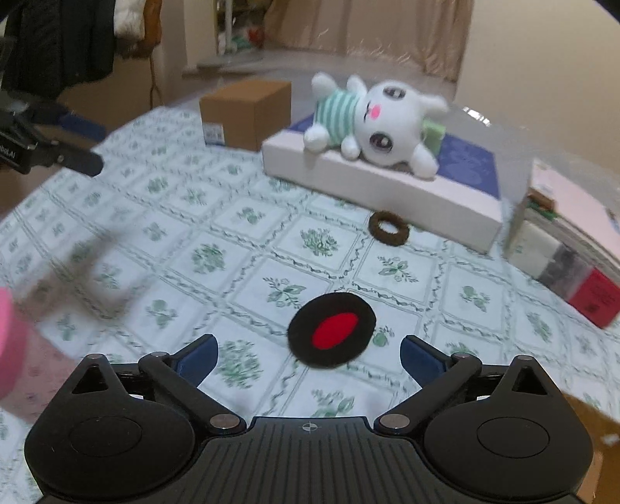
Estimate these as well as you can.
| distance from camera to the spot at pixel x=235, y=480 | 40 mm. |
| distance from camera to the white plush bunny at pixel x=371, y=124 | 324 mm. |
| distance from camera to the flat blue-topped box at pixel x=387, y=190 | 355 mm. |
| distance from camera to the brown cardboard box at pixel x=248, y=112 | 441 mm. |
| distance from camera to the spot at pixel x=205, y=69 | 1251 mm. |
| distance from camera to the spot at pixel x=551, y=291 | 301 mm. |
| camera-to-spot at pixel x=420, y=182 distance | 340 mm. |
